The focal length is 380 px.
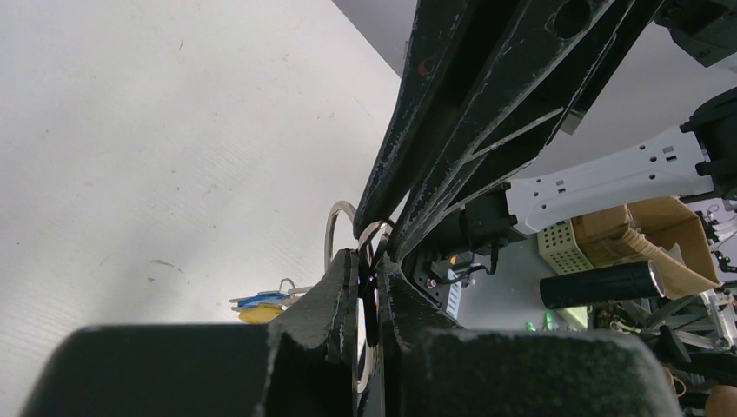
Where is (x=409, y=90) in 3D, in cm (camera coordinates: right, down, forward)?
(1.1, -3.6, 11.2)

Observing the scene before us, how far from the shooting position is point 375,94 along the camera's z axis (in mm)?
601

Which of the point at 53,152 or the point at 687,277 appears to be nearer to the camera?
the point at 53,152

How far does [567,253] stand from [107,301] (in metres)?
0.81

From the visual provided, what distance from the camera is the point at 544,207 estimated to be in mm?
454

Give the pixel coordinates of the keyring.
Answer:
(331, 232)

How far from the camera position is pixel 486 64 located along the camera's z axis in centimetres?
10.5

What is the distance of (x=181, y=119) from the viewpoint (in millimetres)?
368

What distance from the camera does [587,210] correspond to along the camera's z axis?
0.44 metres

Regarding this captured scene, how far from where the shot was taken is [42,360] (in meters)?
0.25

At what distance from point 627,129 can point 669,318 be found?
3.29 m

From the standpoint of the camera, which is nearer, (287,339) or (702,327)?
(287,339)

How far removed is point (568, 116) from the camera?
0.15 meters

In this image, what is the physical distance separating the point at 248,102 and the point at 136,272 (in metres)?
0.22

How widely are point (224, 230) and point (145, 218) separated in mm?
69

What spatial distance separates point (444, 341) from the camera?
33 mm

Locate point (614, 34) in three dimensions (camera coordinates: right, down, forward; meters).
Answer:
(0.080, -0.059, 0.125)

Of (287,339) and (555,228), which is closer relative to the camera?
(287,339)
